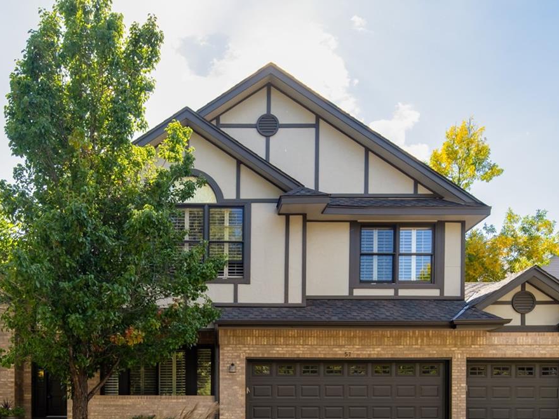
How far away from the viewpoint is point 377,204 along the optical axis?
13418 mm

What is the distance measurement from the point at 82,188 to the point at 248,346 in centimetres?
663

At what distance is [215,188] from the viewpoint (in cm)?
1247

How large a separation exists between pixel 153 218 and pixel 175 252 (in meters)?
0.87

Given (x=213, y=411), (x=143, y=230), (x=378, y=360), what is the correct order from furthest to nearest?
(x=378, y=360) > (x=213, y=411) > (x=143, y=230)

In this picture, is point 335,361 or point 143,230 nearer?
point 143,230

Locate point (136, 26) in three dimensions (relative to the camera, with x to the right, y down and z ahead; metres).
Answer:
(-2.31, -2.94, 7.93)

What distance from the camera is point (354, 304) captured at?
13.0 metres

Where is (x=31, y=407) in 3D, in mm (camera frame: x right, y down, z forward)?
(-6575, 5276, 12353)

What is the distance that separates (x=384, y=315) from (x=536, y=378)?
4180mm

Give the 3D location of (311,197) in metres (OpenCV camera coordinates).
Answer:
(0.68, -0.28, 12.06)

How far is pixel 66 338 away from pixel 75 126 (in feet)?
10.7

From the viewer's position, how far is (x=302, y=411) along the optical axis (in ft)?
40.3

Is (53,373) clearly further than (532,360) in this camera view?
No

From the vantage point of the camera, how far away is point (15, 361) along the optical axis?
7.48 meters

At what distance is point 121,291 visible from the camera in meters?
6.69

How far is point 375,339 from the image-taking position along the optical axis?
498 inches

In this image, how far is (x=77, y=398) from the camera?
7.41m

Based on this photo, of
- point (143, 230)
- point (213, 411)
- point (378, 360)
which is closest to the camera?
point (143, 230)

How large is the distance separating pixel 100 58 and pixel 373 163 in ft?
28.0

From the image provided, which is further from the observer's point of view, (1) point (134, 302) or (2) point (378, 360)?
(2) point (378, 360)

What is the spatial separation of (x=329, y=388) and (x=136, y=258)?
7226mm

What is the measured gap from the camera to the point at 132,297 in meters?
7.44
